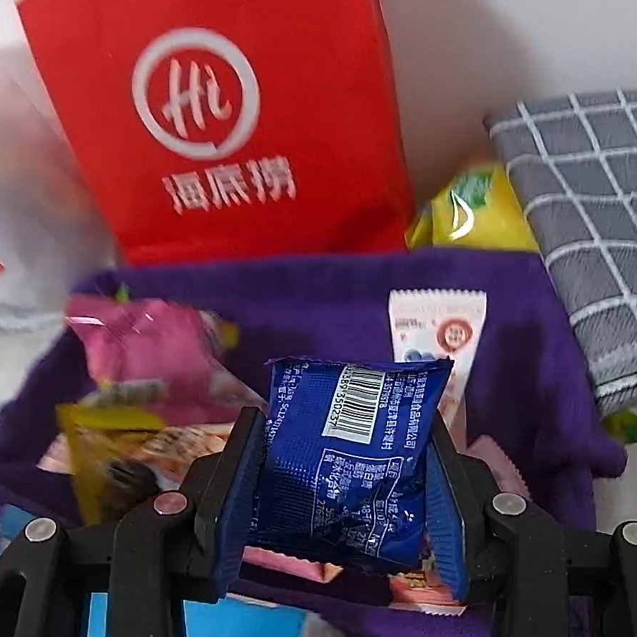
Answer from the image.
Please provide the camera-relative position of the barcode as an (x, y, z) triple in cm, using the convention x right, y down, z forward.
(0.4, 2.5, 11.0)
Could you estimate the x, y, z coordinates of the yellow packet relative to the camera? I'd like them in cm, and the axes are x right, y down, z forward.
(8.9, -6.6, 27.9)
